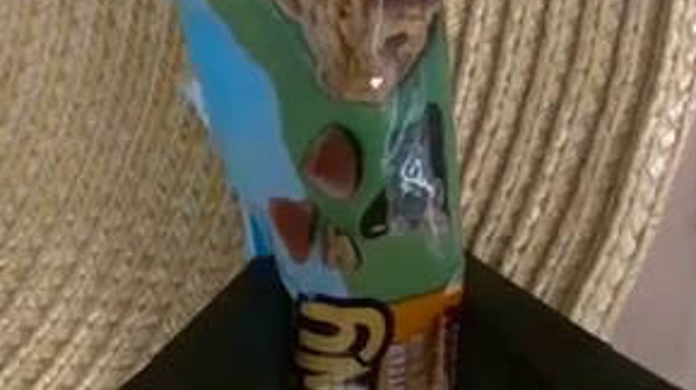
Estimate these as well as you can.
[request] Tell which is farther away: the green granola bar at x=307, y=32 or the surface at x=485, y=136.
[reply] the surface at x=485, y=136
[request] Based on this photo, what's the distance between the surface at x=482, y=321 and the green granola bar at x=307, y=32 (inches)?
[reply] roughly 1.4 in
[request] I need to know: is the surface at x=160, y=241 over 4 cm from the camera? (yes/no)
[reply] yes
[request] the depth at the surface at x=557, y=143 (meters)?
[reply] roughly 0.111 m
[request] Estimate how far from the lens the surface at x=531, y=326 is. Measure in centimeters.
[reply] roughly 8.3 cm
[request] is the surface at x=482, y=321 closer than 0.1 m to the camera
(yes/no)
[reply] yes
